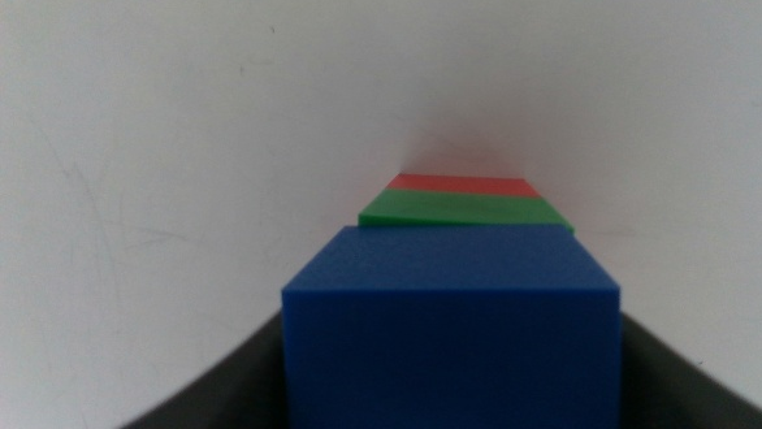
[request] Is the blue cube seen at x=447, y=338 higher or lower than the gripper's aim point in the wrist camera, and by what distance?
[reply] up by 0.013 meters
